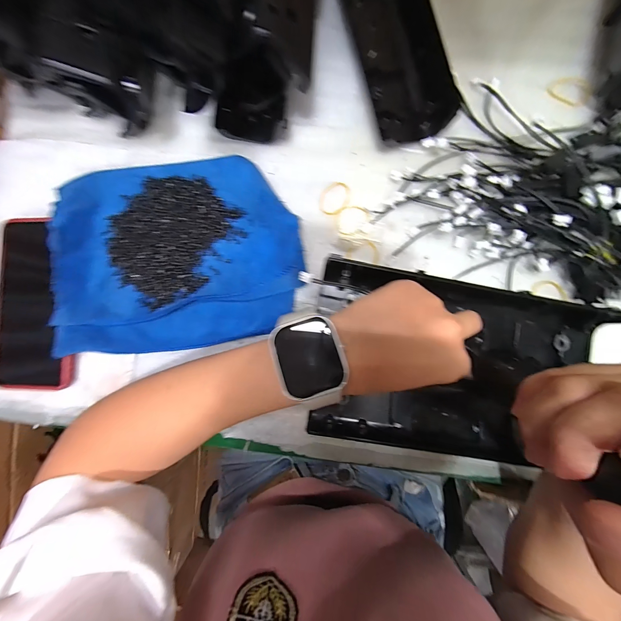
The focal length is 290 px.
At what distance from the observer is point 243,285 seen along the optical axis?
271 millimetres

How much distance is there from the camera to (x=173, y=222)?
27.4 cm

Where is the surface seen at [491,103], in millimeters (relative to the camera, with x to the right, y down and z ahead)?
(172, -196, 272)

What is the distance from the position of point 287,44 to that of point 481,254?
23.2 centimetres

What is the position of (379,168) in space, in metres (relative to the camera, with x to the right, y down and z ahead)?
(0.066, -0.137, 0.276)

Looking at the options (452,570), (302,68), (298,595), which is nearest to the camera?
(298,595)

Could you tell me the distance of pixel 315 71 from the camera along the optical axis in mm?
283

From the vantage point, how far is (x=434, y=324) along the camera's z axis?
0.581ft

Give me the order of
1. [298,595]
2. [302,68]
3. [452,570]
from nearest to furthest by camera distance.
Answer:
[298,595]
[302,68]
[452,570]

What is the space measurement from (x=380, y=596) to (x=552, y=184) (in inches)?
13.95

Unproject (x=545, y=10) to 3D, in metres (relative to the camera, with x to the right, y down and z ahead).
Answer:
(0.227, -0.289, 0.277)

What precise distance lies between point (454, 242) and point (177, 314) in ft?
0.883

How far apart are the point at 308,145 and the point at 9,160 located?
0.308m

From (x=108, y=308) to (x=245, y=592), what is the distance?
10.06 inches

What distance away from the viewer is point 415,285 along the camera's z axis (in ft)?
0.647

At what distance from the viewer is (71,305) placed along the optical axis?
0.270m

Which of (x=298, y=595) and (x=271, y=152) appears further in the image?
(x=271, y=152)

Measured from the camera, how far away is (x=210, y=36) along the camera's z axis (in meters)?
0.176

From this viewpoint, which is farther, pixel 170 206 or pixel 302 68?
pixel 170 206

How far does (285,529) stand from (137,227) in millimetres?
314

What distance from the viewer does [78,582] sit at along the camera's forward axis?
16.7 cm

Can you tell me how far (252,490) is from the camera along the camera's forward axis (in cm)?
39.7

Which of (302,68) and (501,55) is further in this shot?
(501,55)
